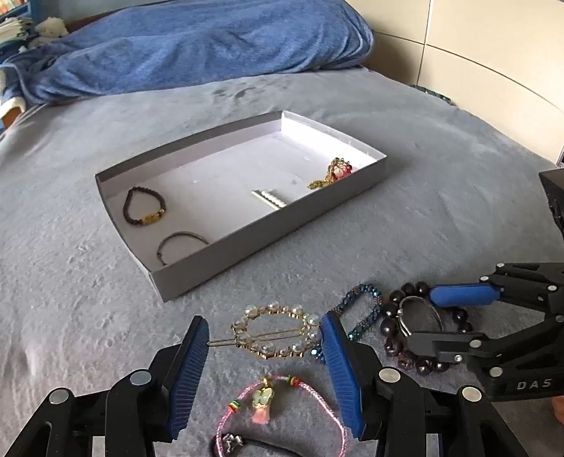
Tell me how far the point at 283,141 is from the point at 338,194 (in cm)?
16.6

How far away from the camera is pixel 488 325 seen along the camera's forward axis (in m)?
0.192

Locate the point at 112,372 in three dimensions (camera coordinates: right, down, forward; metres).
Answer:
(-0.114, 0.096, 0.153)

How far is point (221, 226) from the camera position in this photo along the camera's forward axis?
268mm

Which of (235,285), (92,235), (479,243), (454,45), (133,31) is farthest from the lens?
(454,45)

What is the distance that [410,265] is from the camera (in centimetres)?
24.4

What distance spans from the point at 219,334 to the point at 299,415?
0.077 metres

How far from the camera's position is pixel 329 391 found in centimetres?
15.8

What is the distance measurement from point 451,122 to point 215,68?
2.361 ft

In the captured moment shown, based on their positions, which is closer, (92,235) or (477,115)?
(92,235)

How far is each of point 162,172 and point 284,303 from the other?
235mm

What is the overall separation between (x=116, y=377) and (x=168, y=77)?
0.894 metres

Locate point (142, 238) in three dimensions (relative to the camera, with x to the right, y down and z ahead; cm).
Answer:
(-13.0, 0.8, 24.8)

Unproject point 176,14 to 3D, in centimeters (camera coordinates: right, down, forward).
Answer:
(-38.5, -84.1, 83.5)

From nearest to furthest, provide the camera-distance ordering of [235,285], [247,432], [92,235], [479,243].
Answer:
[247,432] → [235,285] → [92,235] → [479,243]

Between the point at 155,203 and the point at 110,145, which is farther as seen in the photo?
the point at 110,145

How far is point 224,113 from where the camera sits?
514 millimetres

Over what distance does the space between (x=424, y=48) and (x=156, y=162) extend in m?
1.593

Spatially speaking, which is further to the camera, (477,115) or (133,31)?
(477,115)

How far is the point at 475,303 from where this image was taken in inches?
7.30

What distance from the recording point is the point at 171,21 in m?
0.831

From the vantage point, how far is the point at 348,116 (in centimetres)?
54.6

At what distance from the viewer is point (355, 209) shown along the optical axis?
30.1cm
